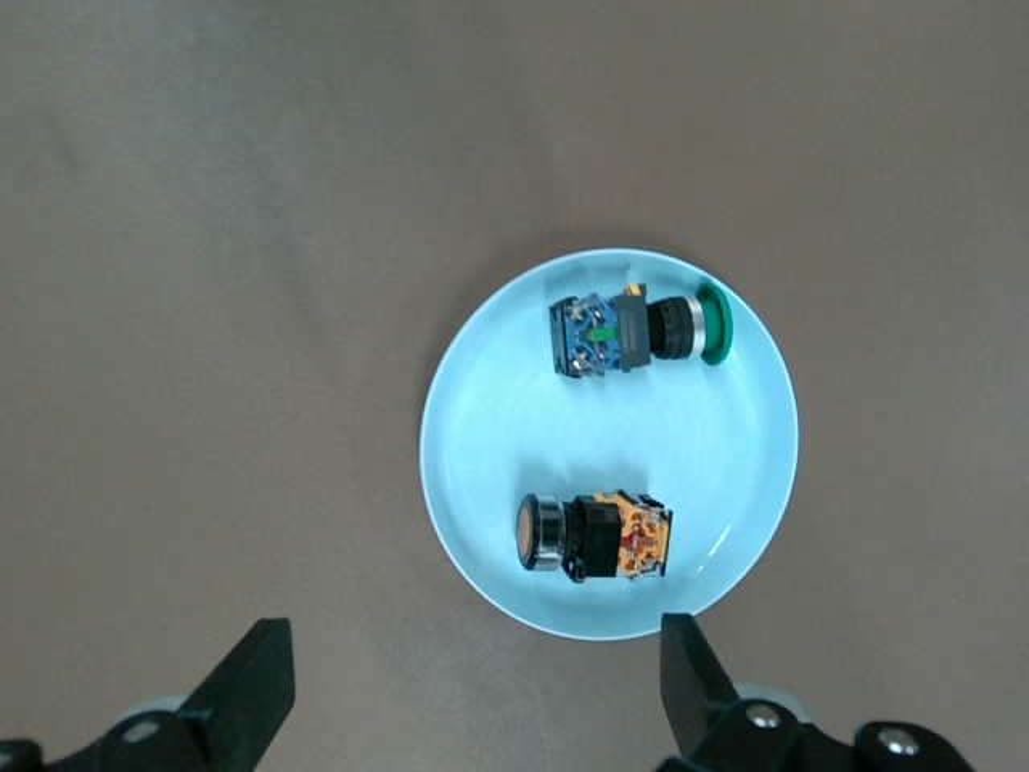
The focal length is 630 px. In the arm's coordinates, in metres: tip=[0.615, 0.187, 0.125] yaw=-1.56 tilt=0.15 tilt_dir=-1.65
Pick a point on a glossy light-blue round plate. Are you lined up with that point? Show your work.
Glossy light-blue round plate: pixel (695, 435)
Spot straight below the gripper: (455, 499)
Gap right in the image ≈ 0.121 m
Gap up in the image ≈ 0.023 m
Image right, in the arm's axes = (cos(yaw), sin(yaw)) = (cos(-1.56), sin(-1.56)) = (0.011, -1.000)
Image up, in the arm's axes = (-sin(yaw), cos(yaw)) = (1.000, 0.011)
Move = gap right × image right + gap up × image up = 0.121 × (0.011, -1.000) + 0.023 × (1.000, 0.011) = (0.024, -0.121) m
Goal = tip + move = (0.615, 0.187) + (0.024, -0.121) = (0.639, 0.066) m
Distance to move = √(0.024² + (-0.121)²) = 0.123 m
Lined up (within 0.02 m)? 0.123 ≥ 0.02, so no
